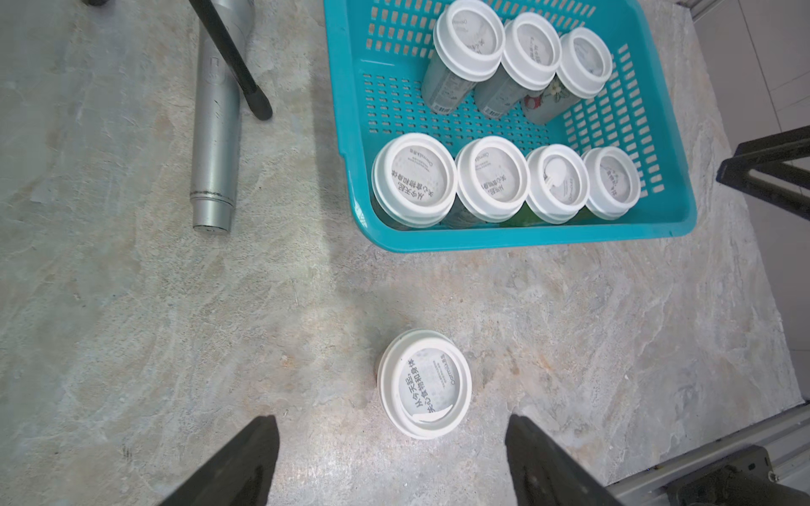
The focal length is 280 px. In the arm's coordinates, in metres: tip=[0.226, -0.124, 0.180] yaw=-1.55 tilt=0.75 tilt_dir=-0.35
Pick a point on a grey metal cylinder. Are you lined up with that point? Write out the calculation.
Grey metal cylinder: at (215, 155)
Where the gripper would land, going straight down: (335, 366)
Gap right in the image ≈ -0.105 m
Gap up in the image ≈ 0.158 m
Image right, in the arm's axes = (cos(yaw), sin(yaw)) = (cos(-1.55), sin(-1.55)) = (0.021, -1.000)
Image up, in the arm's axes = (-sin(yaw), cos(yaw)) = (1.000, 0.021)
Move = gap right × image right + gap up × image up = -0.105 × (0.021, -1.000) + 0.158 × (1.000, 0.021) = (0.156, 0.108) m
New position = tip + move = (0.226, -0.124) + (0.156, 0.108) = (0.382, -0.016) m
Length of the move = √(0.156² + 0.108²) = 0.190 m
Lined up (within 0.02 m)? 0.190 ≥ 0.02, so no
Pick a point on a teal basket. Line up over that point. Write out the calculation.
Teal basket: at (378, 32)
Where the gripper would land, going straight down: (335, 366)
Gap right in the image ≈ 0.026 m
Gap up in the image ≈ 0.307 m
Image right, in the arm's axes = (cos(yaw), sin(yaw)) = (cos(-1.55), sin(-1.55)) = (0.021, -1.000)
Image up, in the arm's axes = (-sin(yaw), cos(yaw)) = (1.000, 0.021)
Move = gap right × image right + gap up × image up = 0.026 × (0.021, -1.000) + 0.307 × (1.000, 0.021) = (0.308, -0.020) m
New position = tip + move = (0.226, -0.124) + (0.308, -0.020) = (0.534, -0.144) m
Length of the move = √(0.308² + (-0.020)²) = 0.309 m
Already lined up (within 0.02 m)? 0.309 ≥ 0.02, so no
